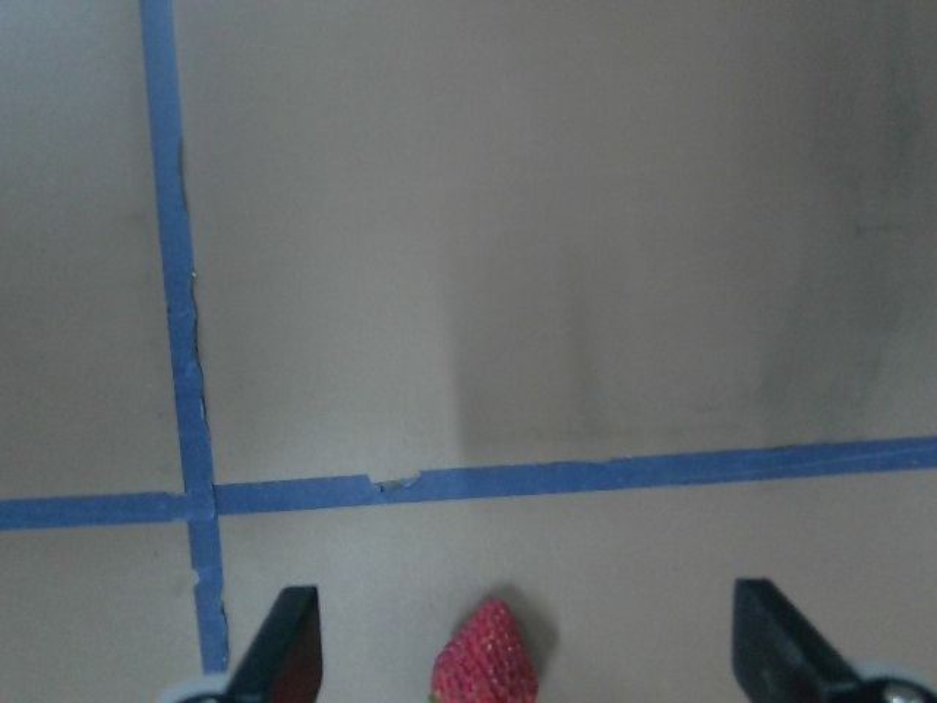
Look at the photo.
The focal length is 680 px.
<question>Is the red strawberry @ (483,667) at a distance of less than 2.4 centimetres from the tips of the gripper fingers? (Y/N)</question>
<answer>N</answer>
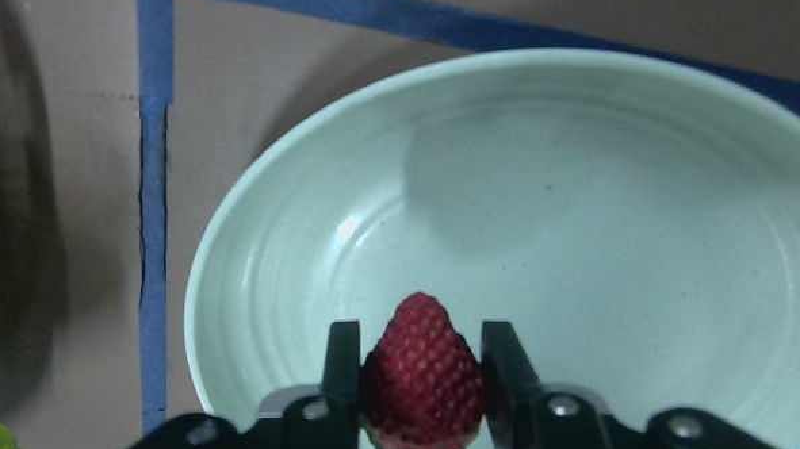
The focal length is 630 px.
<question>Is the plate @ (593,199) at a distance of less than 10 centimetres from the tips of the gripper fingers? (Y/N)</question>
<answer>Y</answer>
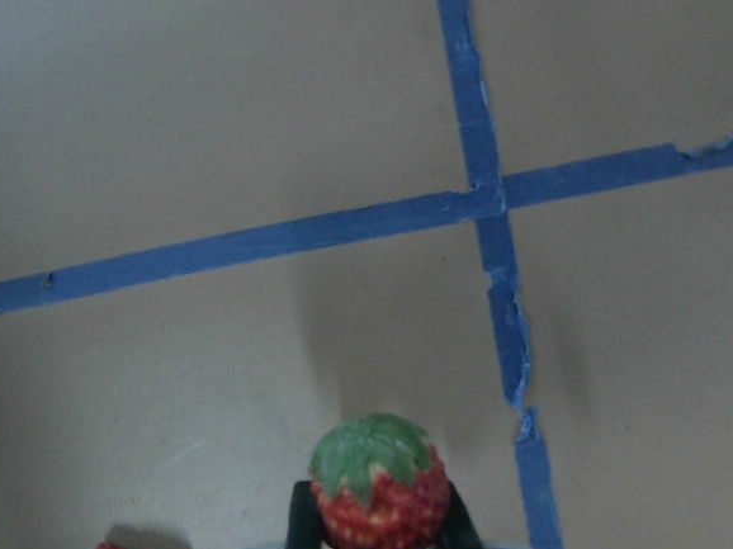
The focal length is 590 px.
<question>Is the red strawberry @ (379,484) at a distance of less than 2 centimetres from the tips of the gripper fingers? (Y/N)</question>
<answer>N</answer>
